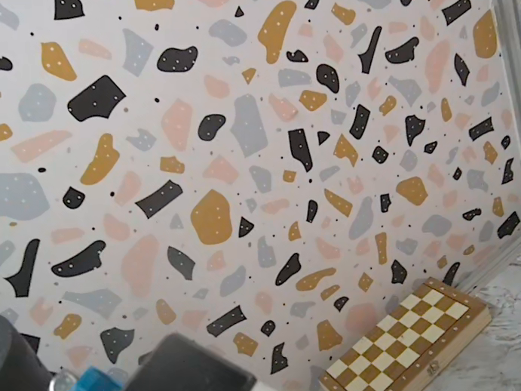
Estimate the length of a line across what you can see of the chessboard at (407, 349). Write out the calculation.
Actual span ≈ 11.8 cm
Edge pixels: (381, 321), (434, 378)
Apparent span = √((434 − 381)² + (378 − 321)²) = 78 px
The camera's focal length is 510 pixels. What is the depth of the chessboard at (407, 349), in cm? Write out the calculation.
Depth = focal length × actual span ÷ apparent span = 510 × 11.8 ÷ 78 = 77.2 cm
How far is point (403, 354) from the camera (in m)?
0.719
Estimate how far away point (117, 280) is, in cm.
61.0
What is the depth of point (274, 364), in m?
0.750
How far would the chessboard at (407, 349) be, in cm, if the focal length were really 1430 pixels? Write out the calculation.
Depth = focal length × actual span ÷ apparent span = 1430 × 11.8 ÷ 78 = 216.3 cm
